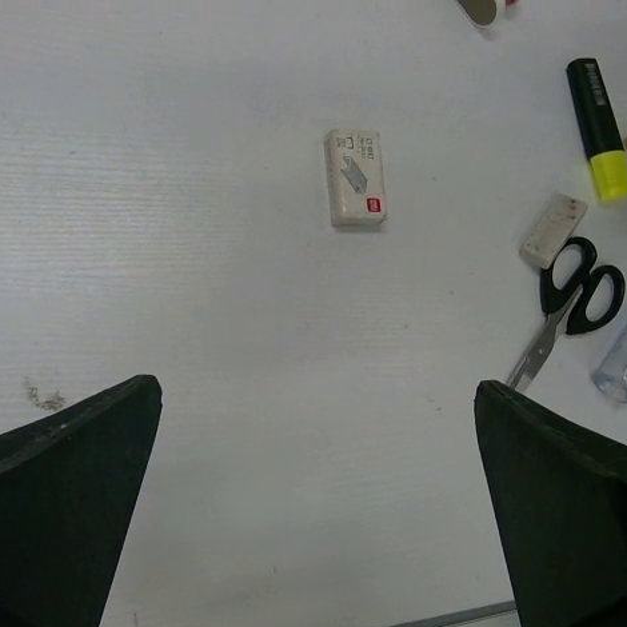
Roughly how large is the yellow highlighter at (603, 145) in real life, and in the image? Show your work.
Physical size ≈ 10.6 cm
Edges: (579, 59), (618, 199)
Size in pixels = √((618 − 579)² + (199 − 59)²) = 145 px
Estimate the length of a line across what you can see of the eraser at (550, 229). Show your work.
Physical size ≈ 2.1 cm
Edges: (539, 221), (565, 239)
Size in pixels = √((565 − 539)² + (239 − 221)²) = 32 px
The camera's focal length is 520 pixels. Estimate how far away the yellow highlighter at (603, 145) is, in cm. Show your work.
Depth = focal length × physical size ÷ size in pixels = 520 × 10.6 ÷ 145 = 38.0 cm
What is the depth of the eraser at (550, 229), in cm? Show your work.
Depth = focal length × physical size ÷ size in pixels = 520 × 2.1 ÷ 32 = 34.1 cm
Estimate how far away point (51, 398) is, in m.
0.26
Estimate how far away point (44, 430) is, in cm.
10.1
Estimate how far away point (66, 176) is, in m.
0.27
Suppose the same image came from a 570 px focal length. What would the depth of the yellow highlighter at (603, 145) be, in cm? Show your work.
Depth = focal length × physical size ÷ size in pixels = 570 × 10.6 ÷ 145 = 41.7 cm
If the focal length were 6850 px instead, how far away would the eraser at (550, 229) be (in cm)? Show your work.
Depth = focal length × physical size ÷ size in pixels = 6850 × 2.1 ÷ 32 = 449.5 cm
